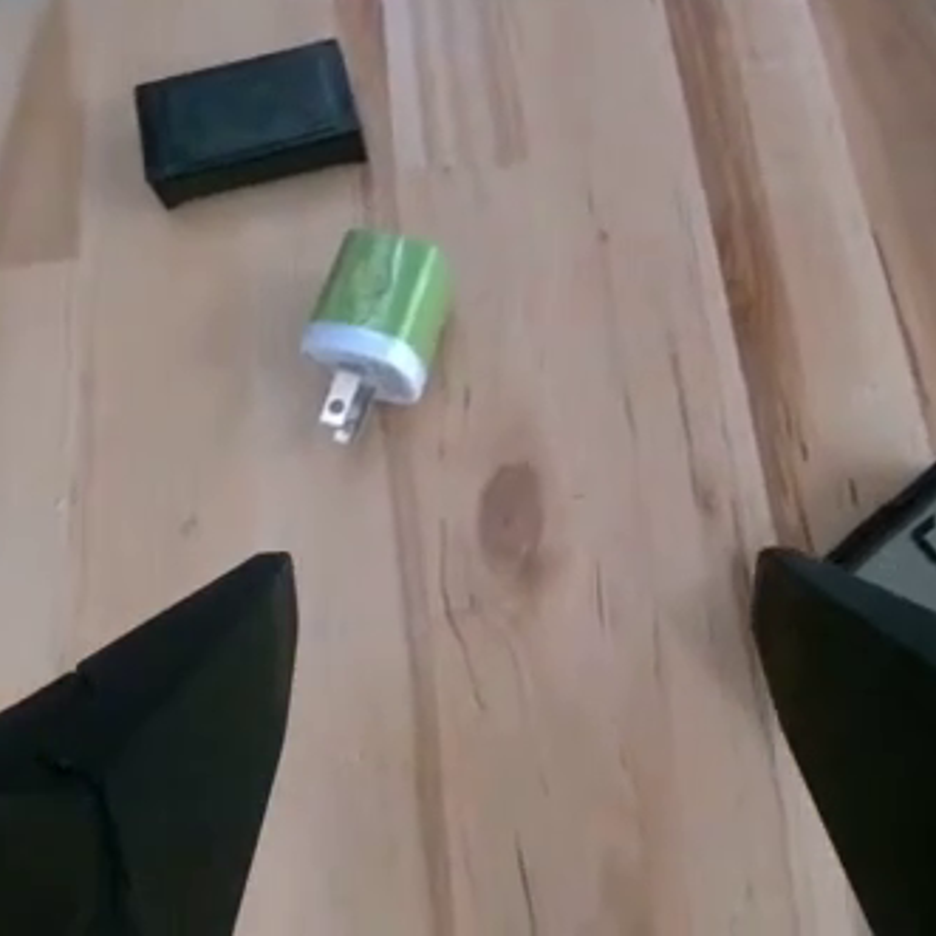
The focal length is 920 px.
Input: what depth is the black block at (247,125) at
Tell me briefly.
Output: Roughly 0.26 metres.
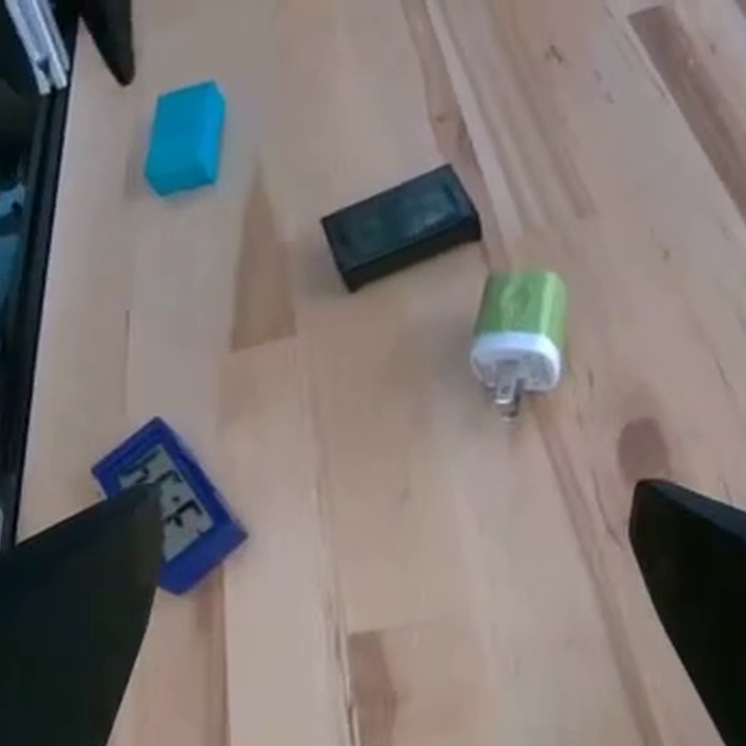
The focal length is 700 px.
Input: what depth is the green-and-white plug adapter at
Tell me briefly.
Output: Roughly 0.23 metres.
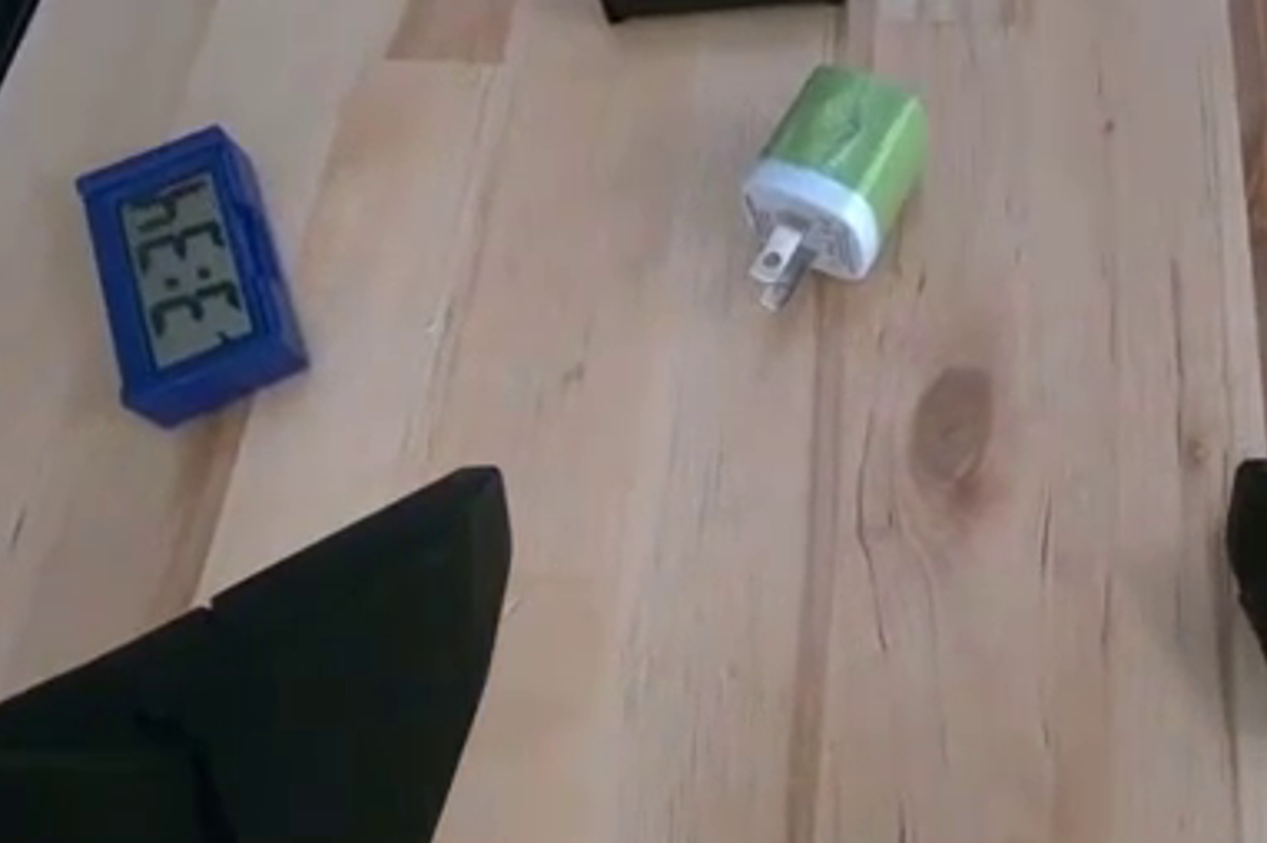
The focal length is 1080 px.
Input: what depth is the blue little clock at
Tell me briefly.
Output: Roughly 0.24 metres.
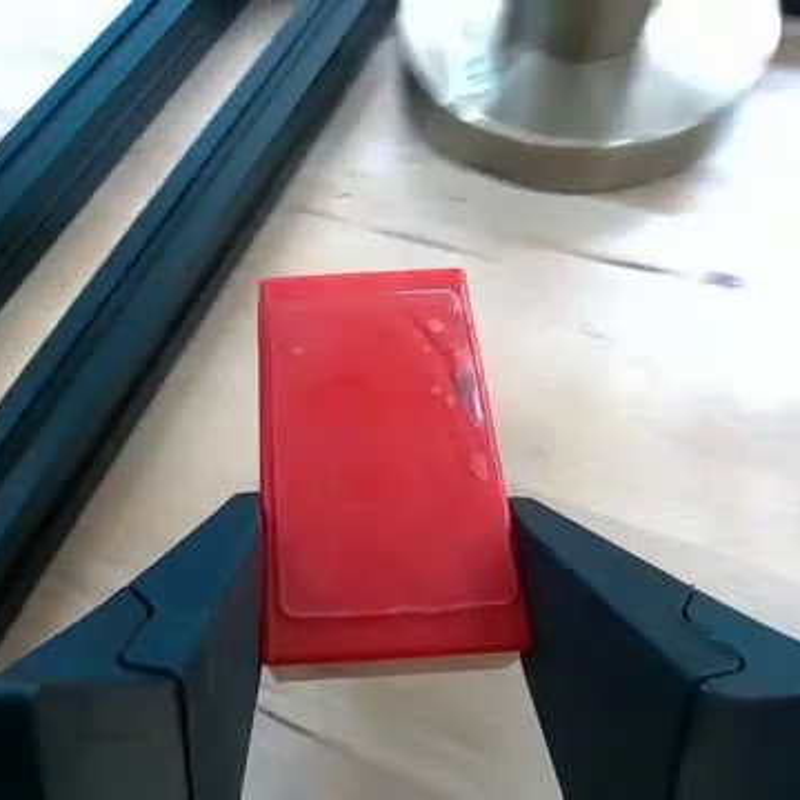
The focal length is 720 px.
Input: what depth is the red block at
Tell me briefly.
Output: Roughly 0.09 metres.
